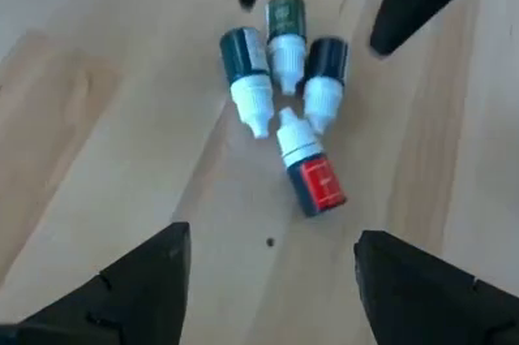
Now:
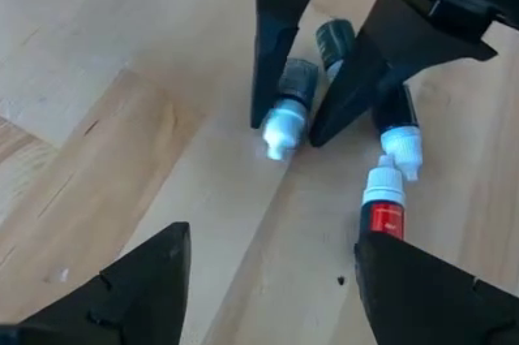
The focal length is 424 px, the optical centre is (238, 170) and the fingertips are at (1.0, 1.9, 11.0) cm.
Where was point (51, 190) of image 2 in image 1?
out of view
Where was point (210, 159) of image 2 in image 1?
[130, 122]
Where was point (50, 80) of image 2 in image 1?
out of view
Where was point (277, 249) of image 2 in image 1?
[205, 212]
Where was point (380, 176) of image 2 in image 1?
[297, 134]
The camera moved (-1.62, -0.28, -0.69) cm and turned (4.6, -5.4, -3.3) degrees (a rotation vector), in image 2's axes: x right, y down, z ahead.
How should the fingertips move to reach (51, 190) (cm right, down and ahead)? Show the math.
Match in image 1: out of view, so can't triangulate
Depth ≈ 17.5 cm
Right of the camera = (x − centre x) × depth ÷ focal length = (51 − 238) × 17.5 ÷ 424 = -7.7 cm
Down from the camera = (y − centre y) × depth ÷ focal length = (190 − 170) × 17.5 ÷ 424 = 0.8 cm
From the fingertips = (right, down, depth) − fingertips = (-7.7, 0.8, 17.5) − (1.0, 1.9, 11.0) = (-8.7, -1.1, 6.5) cm
Between the fingers? no
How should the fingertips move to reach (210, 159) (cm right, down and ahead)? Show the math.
Match in image 1: (130, 122)
Lens distortion: small
Corrected for the turn = (130, 122) rotated by (-4.6, 5.4, 3.3) degrees = (174, 152)
Shift in x = 174 − 210 = -36 px
Pixels from centre = 174 − 238 = -64 px
Depth = (focal length × move right − pixels from centre × move ahead) ÷ shift = (424 × (-1.62) − (-64) × (-0.69)) ÷ (-36) = (-686.88 − 44.16) ÷ (-36) = -731.04 ÷ (-36) = 20.3 cm
Right of the camera = (x − centre x) × depth ÷ focal length = (210 − 238) × 20.3 ÷ 424 = -1.3 cm
Down from the camera = (y − centre y) × depth ÷ focal length = (159 − 170) × 20.3 ÷ 424 = -0.5 cm
From the fingertips = (right, down, depth) − fingertips = (-1.3, -0.5, 20.3) − (1.0, 1.9, 11.0) = (-2.3, -2.4, 9.3) cm
Between the fingers? no
